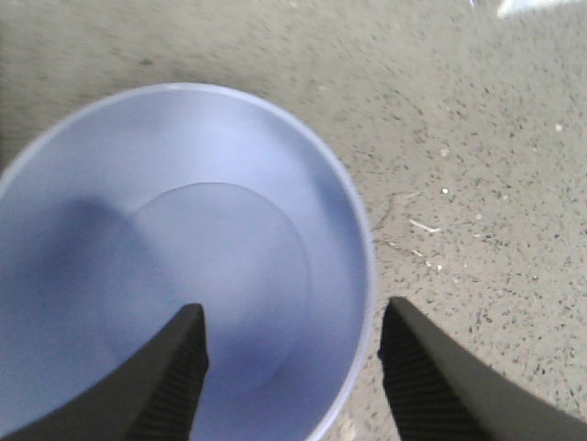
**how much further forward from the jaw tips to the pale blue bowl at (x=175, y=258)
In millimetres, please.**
105 mm.

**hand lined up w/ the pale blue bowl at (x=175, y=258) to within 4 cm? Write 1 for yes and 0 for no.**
0

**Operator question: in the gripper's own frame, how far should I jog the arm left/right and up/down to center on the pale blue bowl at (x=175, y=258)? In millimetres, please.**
Left: 60 mm; down: 31 mm.

